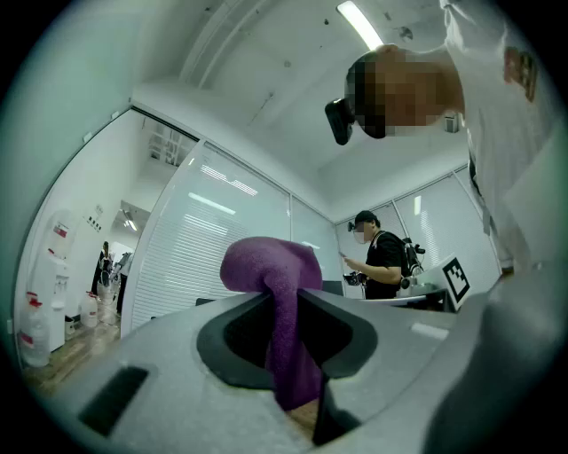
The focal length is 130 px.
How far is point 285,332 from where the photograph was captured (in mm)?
86

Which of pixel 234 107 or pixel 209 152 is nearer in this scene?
pixel 209 152

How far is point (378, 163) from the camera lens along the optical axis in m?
2.179

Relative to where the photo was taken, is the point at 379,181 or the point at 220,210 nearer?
the point at 220,210

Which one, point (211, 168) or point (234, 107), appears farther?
point (234, 107)

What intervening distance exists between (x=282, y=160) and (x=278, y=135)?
2.423 ft

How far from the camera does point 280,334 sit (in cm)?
8.6

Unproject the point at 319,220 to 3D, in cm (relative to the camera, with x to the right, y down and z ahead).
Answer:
(58.6, -7.3, 222.2)

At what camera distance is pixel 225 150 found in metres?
1.291

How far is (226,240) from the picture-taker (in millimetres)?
1023

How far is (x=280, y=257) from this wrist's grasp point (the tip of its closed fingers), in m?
0.028

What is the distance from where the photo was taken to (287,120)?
2100mm

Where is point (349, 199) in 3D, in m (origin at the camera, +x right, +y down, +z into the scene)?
(1.276, -0.488, 2.465)

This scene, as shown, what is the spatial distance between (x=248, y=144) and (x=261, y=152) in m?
0.216

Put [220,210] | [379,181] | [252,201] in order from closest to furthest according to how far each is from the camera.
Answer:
[220,210] → [252,201] → [379,181]

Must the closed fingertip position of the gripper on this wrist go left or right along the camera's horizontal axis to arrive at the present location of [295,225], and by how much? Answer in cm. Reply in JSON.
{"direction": "right", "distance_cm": 13.0}

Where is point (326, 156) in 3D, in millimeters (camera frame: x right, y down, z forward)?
(966, -1582, 2834)

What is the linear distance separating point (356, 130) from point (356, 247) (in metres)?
2.360

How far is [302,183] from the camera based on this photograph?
2.299m

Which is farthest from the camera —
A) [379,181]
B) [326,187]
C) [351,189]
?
[326,187]

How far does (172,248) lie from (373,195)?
110.86 inches

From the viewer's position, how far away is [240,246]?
117 millimetres

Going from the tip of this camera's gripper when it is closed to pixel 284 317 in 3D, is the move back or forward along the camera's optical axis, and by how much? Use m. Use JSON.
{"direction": "back", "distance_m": 0.023}

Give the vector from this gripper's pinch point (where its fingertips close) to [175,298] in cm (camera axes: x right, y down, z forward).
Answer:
(-67.1, 39.7, 51.1)

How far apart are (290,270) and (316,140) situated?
3.043 meters

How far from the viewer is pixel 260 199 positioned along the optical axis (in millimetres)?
1469

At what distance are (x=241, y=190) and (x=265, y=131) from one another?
1.503 m
